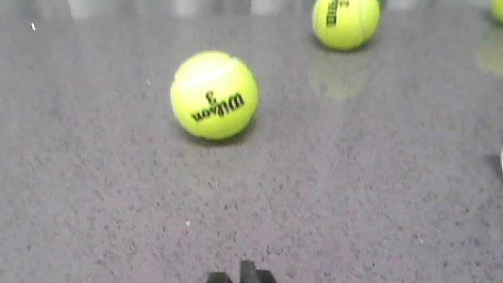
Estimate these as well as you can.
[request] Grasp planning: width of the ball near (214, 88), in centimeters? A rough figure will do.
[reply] 7
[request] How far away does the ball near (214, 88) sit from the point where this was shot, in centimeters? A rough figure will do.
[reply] 34
